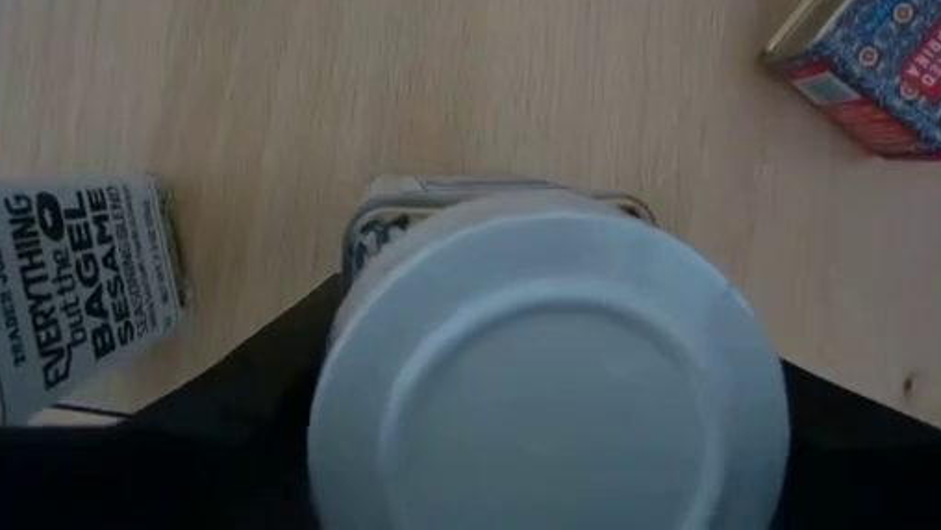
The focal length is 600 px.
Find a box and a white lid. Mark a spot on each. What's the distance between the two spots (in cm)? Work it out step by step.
Box: pixel (895, 47), depth ≈ 24.8 cm
White lid: pixel (552, 393), depth ≈ 5.9 cm
Gap across the image ≈ 20.0 cm
Depth gap = 24.8 − 5.9 = 18.9 cm
Straight-line distance = √(gap across the image² + depth gap²) = √(20.0² + 18.9²) = 27.5 cm
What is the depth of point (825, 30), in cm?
25.1
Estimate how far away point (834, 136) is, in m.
0.29
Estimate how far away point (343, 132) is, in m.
0.16
